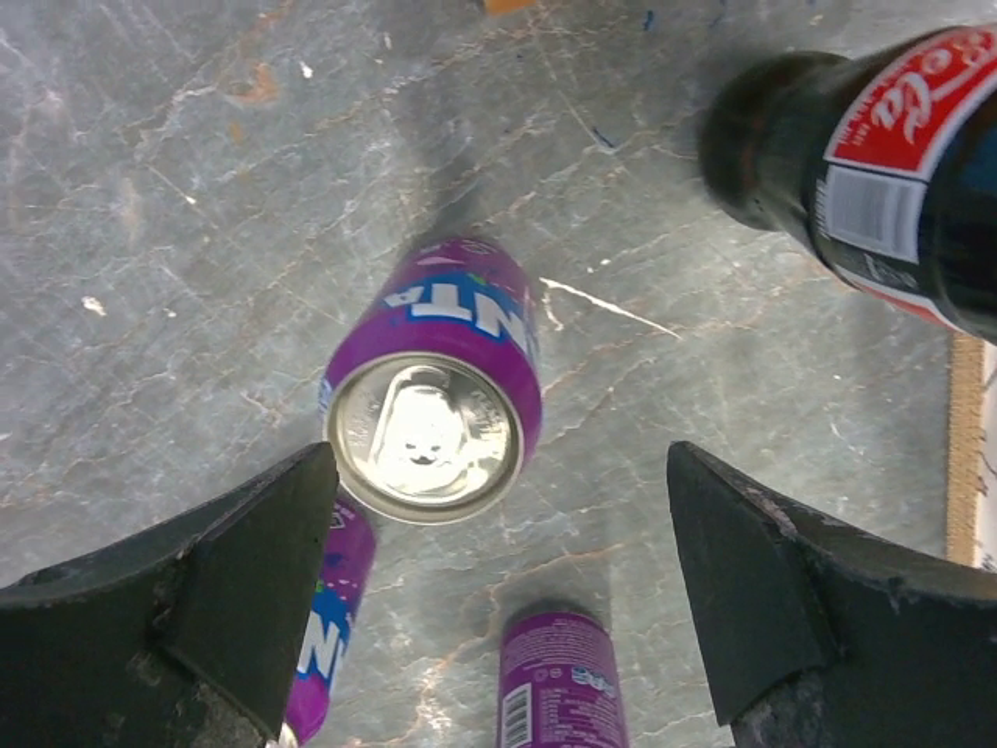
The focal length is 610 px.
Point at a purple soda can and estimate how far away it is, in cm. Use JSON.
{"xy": [430, 385], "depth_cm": 15.7}
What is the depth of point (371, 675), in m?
0.366
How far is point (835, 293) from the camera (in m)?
0.261
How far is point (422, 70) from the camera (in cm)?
22.8
